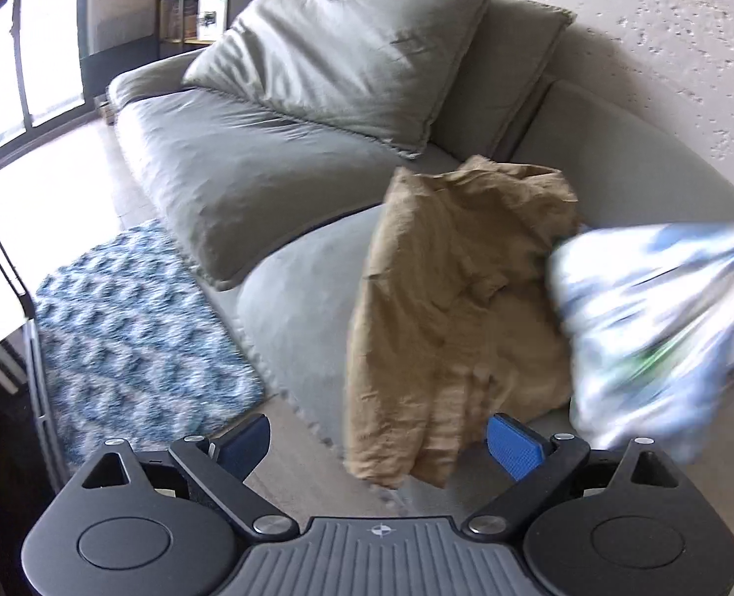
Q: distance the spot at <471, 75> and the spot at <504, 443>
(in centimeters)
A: 80
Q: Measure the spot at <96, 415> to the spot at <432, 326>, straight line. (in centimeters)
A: 71
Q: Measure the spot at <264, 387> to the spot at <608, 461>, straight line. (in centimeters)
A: 68
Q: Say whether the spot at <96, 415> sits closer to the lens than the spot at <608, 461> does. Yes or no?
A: No.
